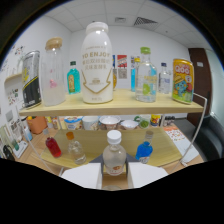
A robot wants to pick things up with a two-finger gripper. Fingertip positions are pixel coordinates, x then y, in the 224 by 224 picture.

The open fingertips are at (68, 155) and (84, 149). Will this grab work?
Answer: No

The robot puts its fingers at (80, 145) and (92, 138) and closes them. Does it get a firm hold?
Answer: No

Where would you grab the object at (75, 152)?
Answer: [[65, 146], [80, 141]]

